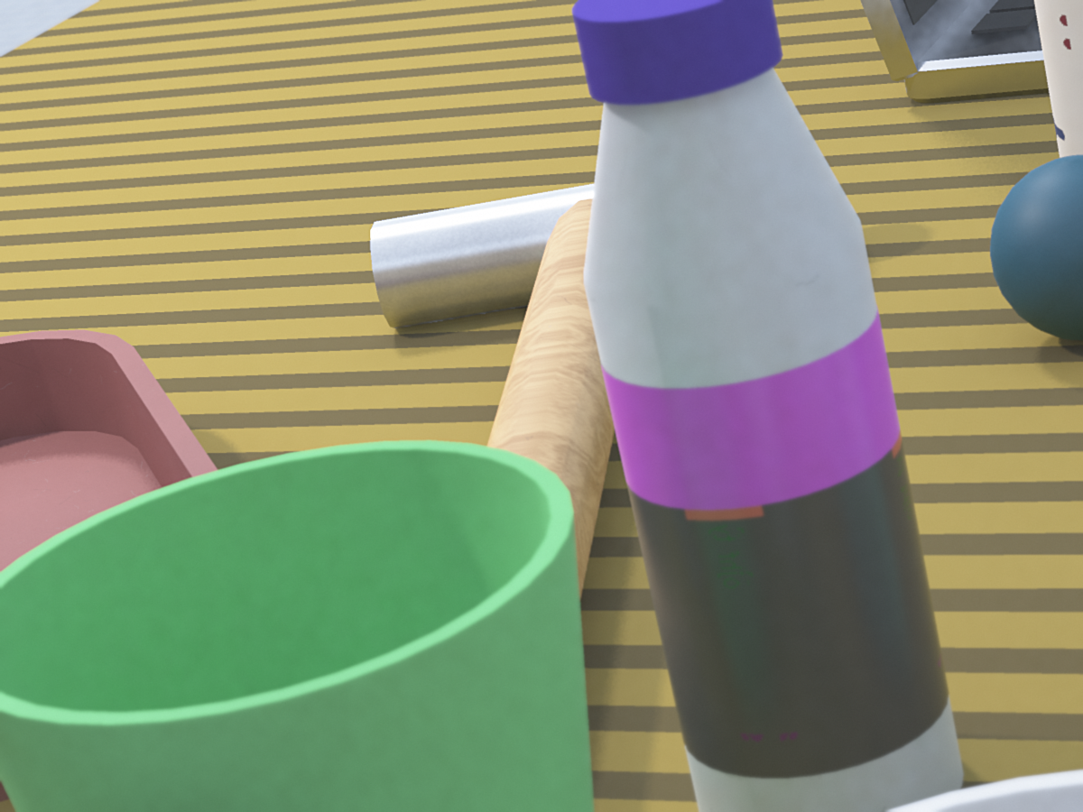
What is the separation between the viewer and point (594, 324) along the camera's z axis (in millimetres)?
510

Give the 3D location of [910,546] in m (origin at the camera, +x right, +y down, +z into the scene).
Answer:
(0.058, 0.022, 0.517)

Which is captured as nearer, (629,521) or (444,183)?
(629,521)

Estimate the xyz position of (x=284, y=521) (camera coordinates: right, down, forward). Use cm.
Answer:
(-3.8, 1.7, 48.0)

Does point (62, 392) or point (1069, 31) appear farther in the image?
point (62, 392)

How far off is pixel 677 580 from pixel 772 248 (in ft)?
0.189

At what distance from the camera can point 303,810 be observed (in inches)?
16.08

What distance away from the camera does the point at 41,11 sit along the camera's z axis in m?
5.414

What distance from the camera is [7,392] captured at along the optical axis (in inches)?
30.96

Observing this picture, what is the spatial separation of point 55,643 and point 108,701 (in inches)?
0.52

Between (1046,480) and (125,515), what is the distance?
9.18 inches

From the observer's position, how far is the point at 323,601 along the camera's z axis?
483mm

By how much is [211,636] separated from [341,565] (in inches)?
0.85

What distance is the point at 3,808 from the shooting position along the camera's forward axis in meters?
0.604

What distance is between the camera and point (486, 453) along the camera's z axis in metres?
0.464

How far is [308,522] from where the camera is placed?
0.480 metres

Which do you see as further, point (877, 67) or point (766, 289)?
point (877, 67)
